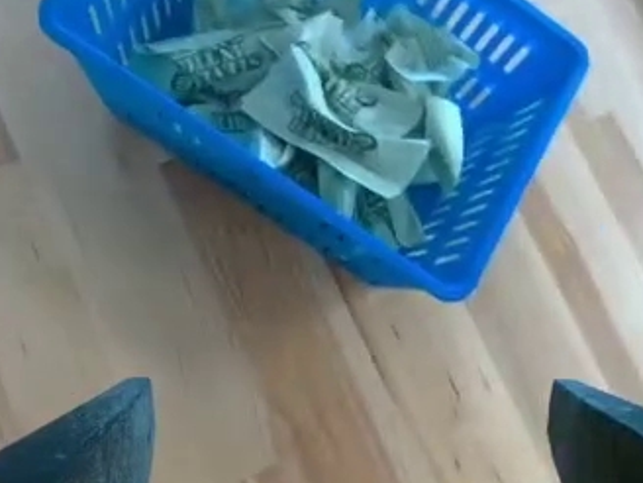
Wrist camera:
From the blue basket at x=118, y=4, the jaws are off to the right as seen in the photo.
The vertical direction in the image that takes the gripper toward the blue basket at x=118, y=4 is up.
